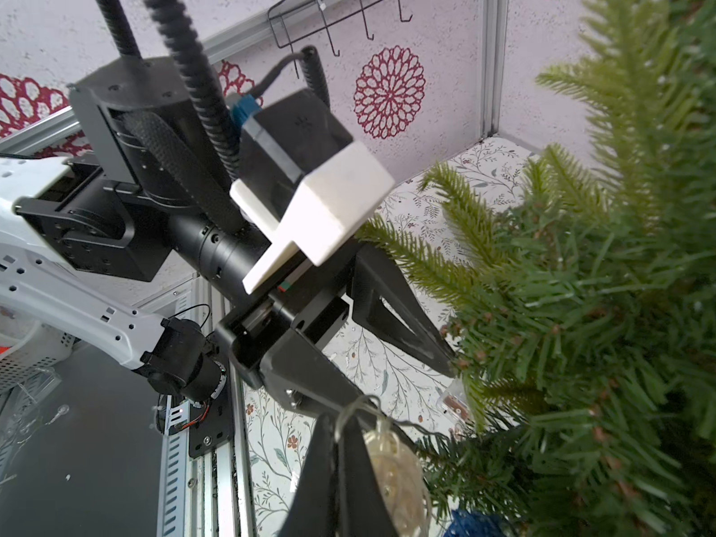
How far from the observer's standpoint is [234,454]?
1.407 ft

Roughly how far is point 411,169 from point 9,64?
0.763 meters

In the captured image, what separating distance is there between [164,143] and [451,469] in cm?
21.5

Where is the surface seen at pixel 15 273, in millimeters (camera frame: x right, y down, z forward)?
(-358, 5, 287)

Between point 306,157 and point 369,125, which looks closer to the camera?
point 306,157

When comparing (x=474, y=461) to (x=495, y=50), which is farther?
(x=495, y=50)

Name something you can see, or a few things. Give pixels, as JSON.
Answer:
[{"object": "small clear box", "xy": [453, 402]}, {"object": "cream ball", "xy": [395, 469]}]

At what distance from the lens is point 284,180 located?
3.79 inches

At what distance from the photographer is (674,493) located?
103mm

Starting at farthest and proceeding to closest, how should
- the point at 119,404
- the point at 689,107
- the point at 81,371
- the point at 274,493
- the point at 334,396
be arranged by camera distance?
the point at 81,371 → the point at 119,404 → the point at 274,493 → the point at 334,396 → the point at 689,107

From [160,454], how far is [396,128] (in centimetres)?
74.9

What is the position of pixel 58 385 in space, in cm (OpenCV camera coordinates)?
(-63.9, 23.2, 59.6)

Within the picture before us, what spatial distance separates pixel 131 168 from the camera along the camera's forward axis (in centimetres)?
15.1

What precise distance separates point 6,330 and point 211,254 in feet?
2.319

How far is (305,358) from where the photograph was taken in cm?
14.7

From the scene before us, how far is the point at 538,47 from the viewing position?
0.593 metres

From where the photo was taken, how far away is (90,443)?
0.495m

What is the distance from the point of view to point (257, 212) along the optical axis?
4.36 inches
